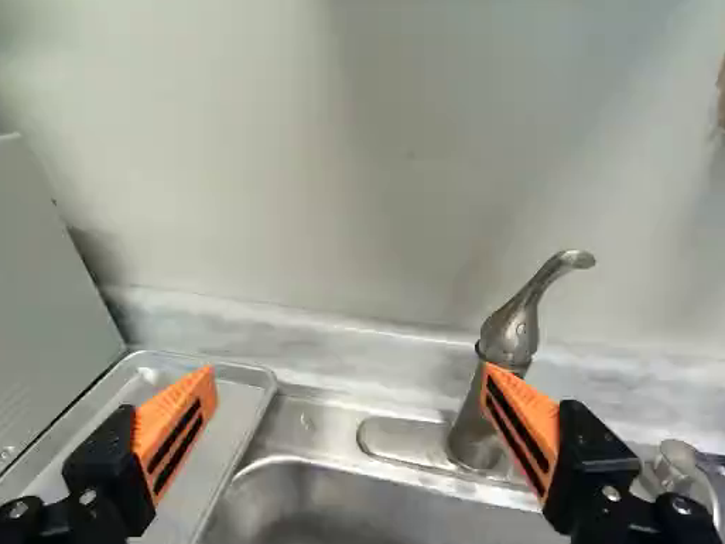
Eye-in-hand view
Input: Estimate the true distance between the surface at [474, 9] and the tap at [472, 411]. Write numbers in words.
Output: thirty-four centimetres
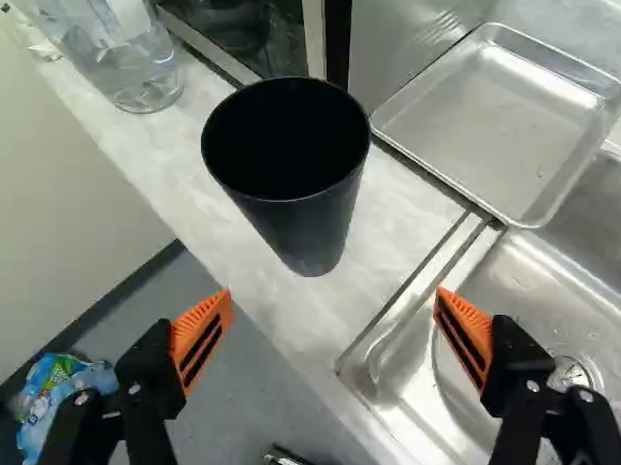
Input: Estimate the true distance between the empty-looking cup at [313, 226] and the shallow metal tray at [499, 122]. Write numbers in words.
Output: thirty-five centimetres
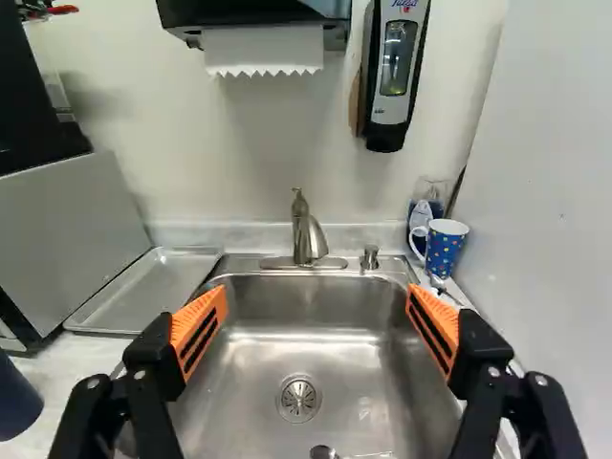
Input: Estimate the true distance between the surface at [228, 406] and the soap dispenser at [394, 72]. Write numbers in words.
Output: eighty-three centimetres
